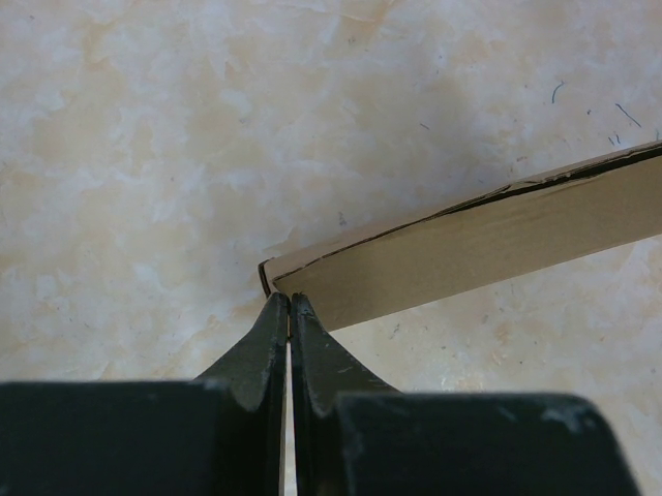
(1) How far does the plain brown corrugated-cardboard box near (635, 193) sit from the gripper fingertips?
Solution: 13.2 centimeters
